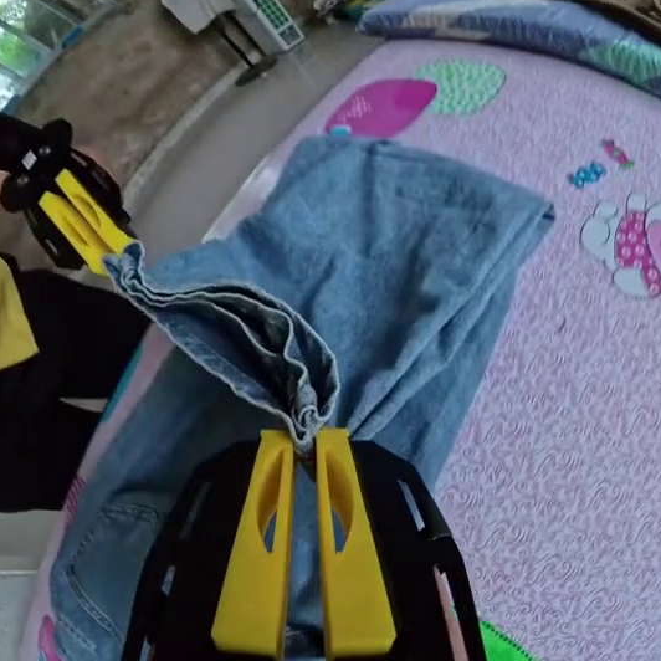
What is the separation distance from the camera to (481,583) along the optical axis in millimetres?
190

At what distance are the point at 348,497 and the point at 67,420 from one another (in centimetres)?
61.5

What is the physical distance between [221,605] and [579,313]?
30.2cm

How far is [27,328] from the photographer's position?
0.433 m

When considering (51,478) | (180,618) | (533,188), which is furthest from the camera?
(51,478)

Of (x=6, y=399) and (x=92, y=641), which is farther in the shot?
(x=6, y=399)

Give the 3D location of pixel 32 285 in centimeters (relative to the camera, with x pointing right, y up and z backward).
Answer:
(-49.2, 11.5, -47.0)

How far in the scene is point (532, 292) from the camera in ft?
0.875

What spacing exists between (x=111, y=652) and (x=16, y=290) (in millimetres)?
550

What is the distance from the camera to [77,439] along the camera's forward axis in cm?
48.9

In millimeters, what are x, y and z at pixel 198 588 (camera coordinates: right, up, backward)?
(-27, -51, -54)

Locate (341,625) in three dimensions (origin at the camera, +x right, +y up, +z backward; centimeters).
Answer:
(0.3, -5.3, -4.9)

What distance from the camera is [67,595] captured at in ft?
0.782

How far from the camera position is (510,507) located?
8.16 inches

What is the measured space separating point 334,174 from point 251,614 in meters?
0.328

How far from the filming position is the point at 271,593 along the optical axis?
0.055m

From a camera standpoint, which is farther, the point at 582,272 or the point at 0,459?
the point at 0,459

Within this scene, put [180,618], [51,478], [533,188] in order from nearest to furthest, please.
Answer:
[180,618], [533,188], [51,478]

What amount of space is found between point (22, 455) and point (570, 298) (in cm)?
72.2

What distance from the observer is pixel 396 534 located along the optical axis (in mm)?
70

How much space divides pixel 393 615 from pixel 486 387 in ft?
0.746

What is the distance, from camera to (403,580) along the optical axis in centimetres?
5.9
